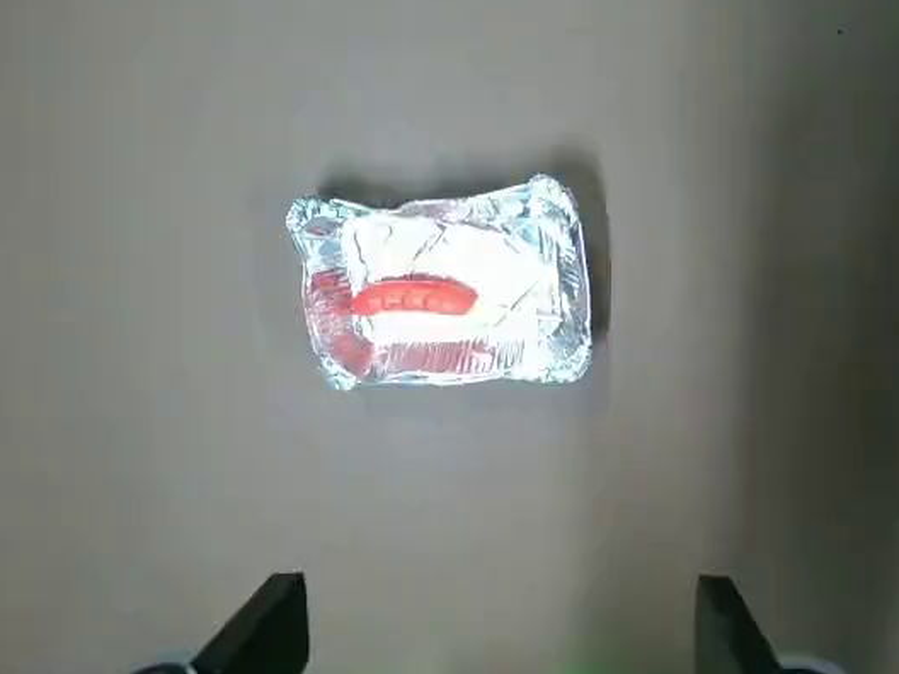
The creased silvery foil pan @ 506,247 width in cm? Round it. about 14 centimeters
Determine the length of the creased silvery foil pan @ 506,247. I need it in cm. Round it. about 22 centimeters
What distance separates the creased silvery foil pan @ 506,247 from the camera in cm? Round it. about 52 centimeters
